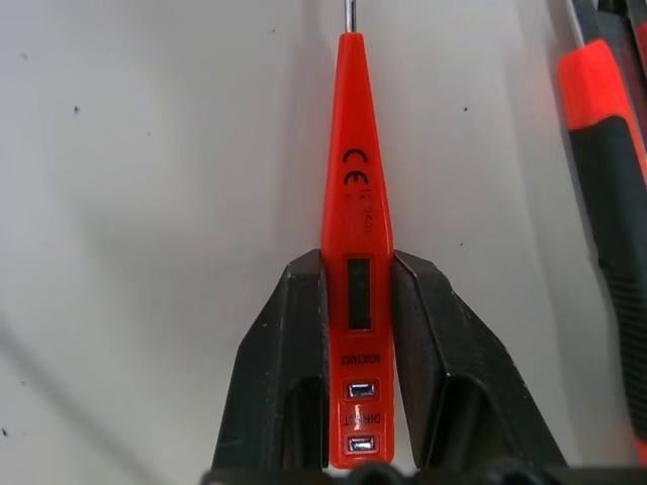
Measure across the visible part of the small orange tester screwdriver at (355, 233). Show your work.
Real span ≈ 1.6 cm
Edges: (322, 234), (391, 233)
Apparent span = sqrt((391 - 322)^2 + (234 - 233)^2) = 69 px
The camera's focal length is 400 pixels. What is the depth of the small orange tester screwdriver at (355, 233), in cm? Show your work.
Distance = focal length * real span / apparent span = 400 * 1.6 / 69 = 9.3 cm
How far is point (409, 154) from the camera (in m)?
0.096
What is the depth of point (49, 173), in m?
0.094
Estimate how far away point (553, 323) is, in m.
0.104
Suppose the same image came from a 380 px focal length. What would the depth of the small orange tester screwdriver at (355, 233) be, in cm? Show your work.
Distance = focal length * real span / apparent span = 380 * 1.6 / 69 = 8.8 cm
